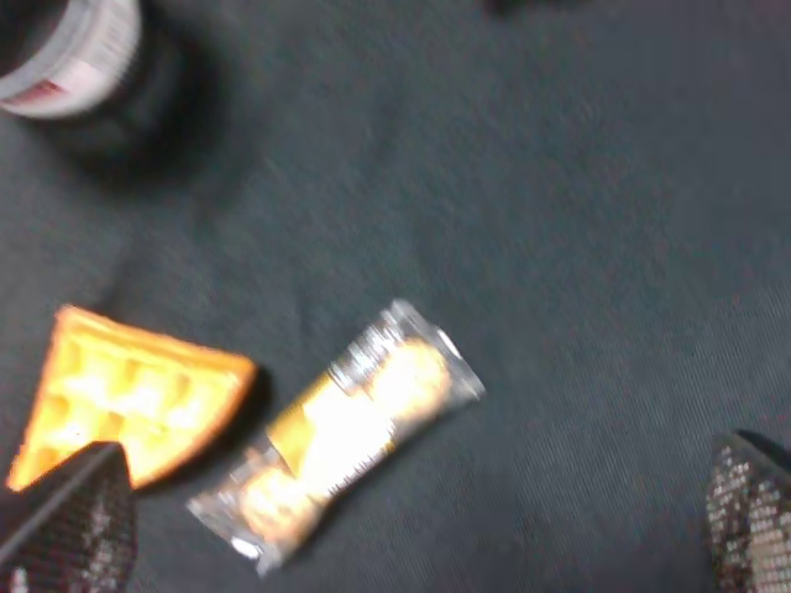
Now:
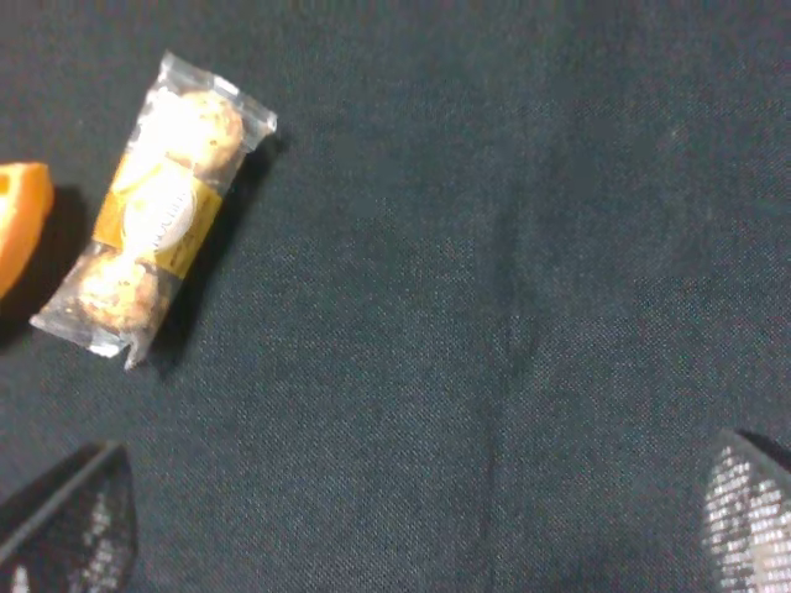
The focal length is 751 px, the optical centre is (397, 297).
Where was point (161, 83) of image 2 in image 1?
[388, 323]
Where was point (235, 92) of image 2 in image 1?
[455, 352]
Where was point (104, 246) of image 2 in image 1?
[279, 457]
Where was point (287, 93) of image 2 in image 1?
[499, 350]
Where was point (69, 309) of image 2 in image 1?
[227, 511]
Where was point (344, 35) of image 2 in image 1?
[577, 313]
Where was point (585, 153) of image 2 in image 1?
hidden
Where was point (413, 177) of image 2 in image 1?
[583, 471]
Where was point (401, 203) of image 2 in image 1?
[561, 490]
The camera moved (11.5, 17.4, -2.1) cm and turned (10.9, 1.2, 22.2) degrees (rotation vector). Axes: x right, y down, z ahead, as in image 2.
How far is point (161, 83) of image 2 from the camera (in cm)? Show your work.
Same point in image 1: (388, 323)
Lens distortion: small
Without the rotation = (388, 323) rotated by (-10.9, -1.2, -22.2) degrees = (411, 470)
Disparity in y = 470 - 83 = 387 px
Pixels from centre = 470 - 297 = 173 px
Depth = (focal length * move down - pixels from centre * move ahead) / disparity = (751 * 17.4 - 173 * (-2.1)) / 387 = (13067.4 - (-363.3)) / 387 = 13430.7 / 387 = 34.7 cm
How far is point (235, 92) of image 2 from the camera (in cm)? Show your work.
Same point in image 1: (455, 352)
Lens distortion: small
Without the rotation = (455, 352) rotated by (-10.9, -1.2, -22.2) degrees = (486, 471)
Disparity in y = 471 - 92 = 379 px
Pixels from centre = 471 - 297 = 174 px
Depth = (focal length * move down - pixels from centre * move ahead) / disparity = (751 * 17.4 - 174 * (-2.1)) / 379 = (13067.4 - (-365.4)) / 379 = 13432.8 / 379 = 35.4 cm
